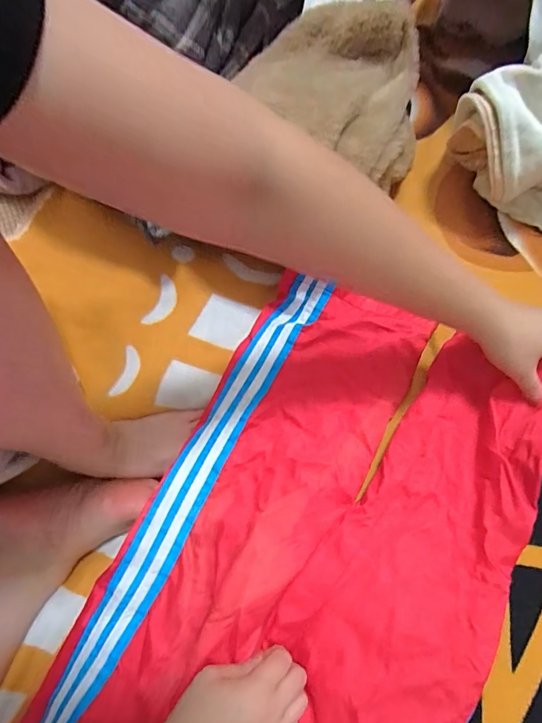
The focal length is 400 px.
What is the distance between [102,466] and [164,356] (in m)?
0.140

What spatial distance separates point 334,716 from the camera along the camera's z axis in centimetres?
29.0

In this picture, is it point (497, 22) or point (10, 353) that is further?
point (497, 22)

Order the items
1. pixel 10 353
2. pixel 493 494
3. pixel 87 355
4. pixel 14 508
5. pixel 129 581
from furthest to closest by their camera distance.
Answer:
pixel 87 355, pixel 14 508, pixel 129 581, pixel 493 494, pixel 10 353

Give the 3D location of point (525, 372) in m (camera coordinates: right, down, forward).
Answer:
(0.236, 0.013, 0.336)

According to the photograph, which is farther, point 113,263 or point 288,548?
point 113,263

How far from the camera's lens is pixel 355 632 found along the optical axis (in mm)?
310

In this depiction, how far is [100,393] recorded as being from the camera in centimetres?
51.4

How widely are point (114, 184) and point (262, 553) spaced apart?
306 mm

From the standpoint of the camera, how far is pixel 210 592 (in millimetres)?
379

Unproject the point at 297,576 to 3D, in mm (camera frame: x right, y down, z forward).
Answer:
(27, 210, 353)

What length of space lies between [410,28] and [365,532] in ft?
1.694

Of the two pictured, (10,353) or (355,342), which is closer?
(10,353)

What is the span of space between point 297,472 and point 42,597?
0.289 metres

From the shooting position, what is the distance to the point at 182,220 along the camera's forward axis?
0.261 meters

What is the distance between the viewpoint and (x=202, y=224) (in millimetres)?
265

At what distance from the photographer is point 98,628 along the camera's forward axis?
14.95 inches

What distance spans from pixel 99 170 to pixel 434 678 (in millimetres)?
417

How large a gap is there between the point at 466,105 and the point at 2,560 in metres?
0.650

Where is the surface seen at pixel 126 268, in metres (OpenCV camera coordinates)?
(-0.157, -0.093, 0.546)

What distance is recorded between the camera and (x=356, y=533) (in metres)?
0.354

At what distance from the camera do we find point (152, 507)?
41.2 centimetres

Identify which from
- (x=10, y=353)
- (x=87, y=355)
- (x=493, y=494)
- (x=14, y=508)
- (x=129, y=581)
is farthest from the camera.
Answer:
(x=87, y=355)
